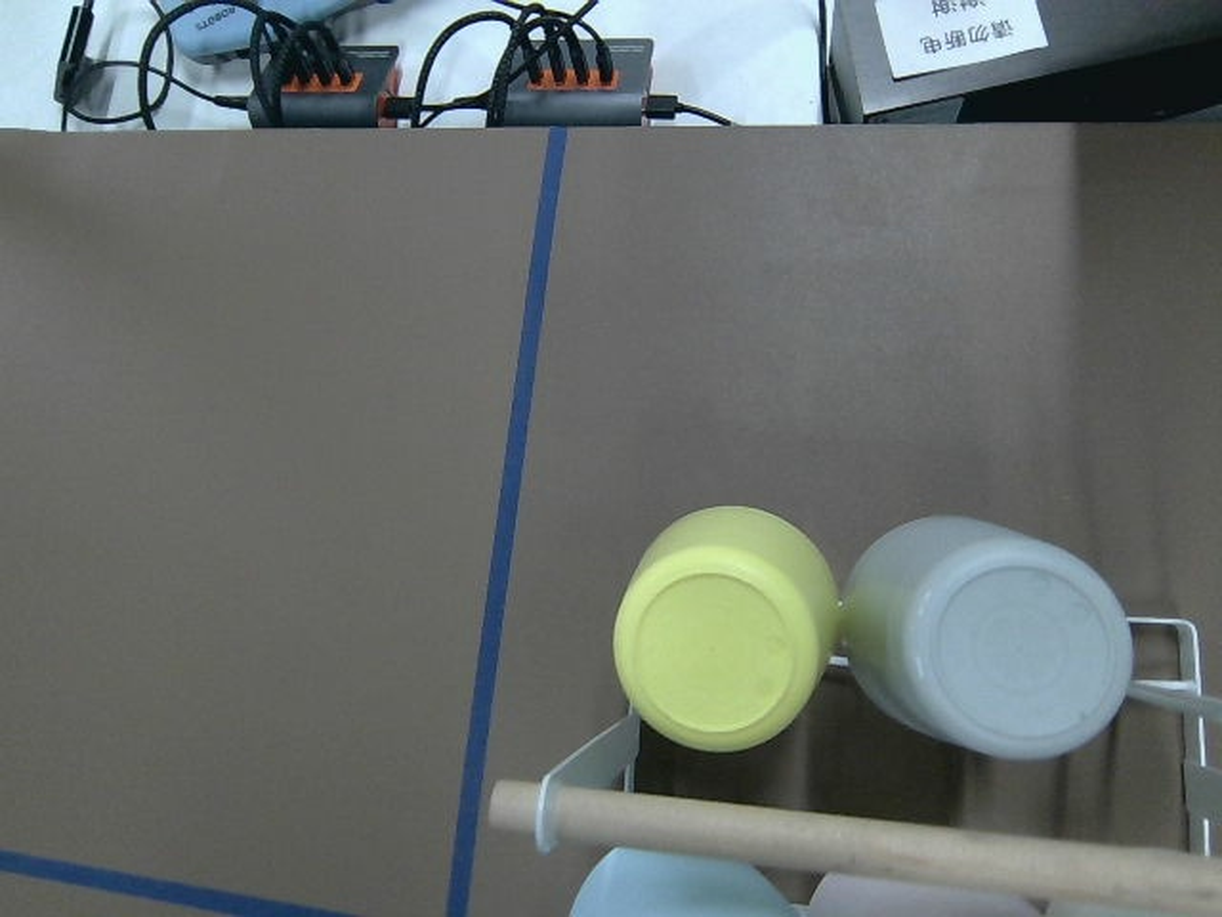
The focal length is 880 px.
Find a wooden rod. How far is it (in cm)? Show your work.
Position in the image: (1033, 868)
Opposite edges: (886, 878), (892, 823)
Size in the image = sqrt((892 - 886)**2 + (878 - 823)**2) = 55 px
Real size ~ 1.3 cm
Distance = focal length * real size / size in the image = 880 * 1.3 / 55 = 20.8 cm
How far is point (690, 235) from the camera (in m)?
0.438
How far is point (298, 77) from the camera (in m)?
0.576
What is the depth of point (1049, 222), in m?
0.408
